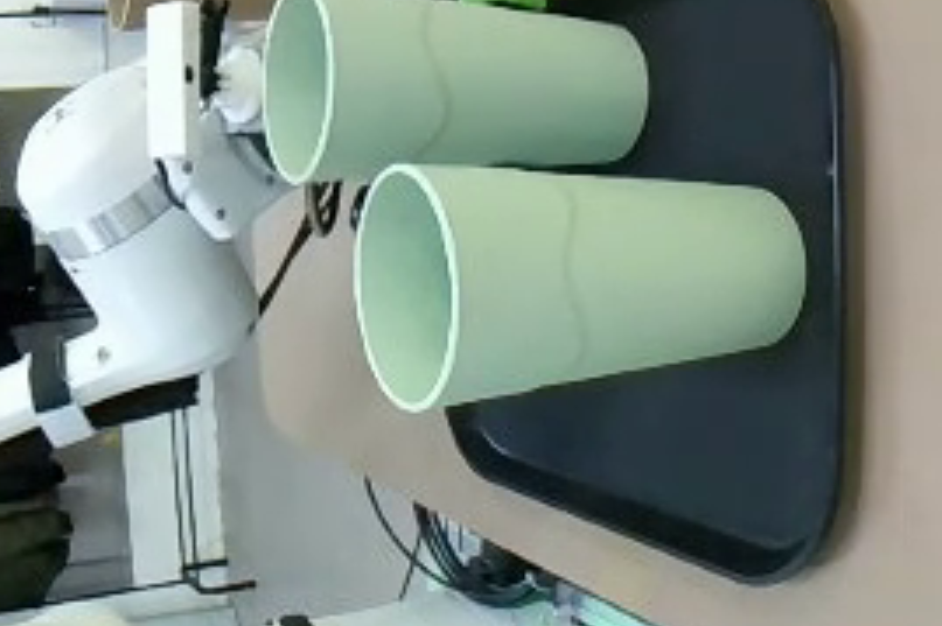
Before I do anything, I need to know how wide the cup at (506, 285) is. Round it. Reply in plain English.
Somewhere near 7 centimetres.

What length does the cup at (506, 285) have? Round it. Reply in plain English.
Somewhere around 17 centimetres.

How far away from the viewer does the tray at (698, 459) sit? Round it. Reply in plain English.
Estimated at 56 centimetres.

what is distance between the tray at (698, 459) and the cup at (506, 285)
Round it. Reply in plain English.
They're about 19 centimetres apart.

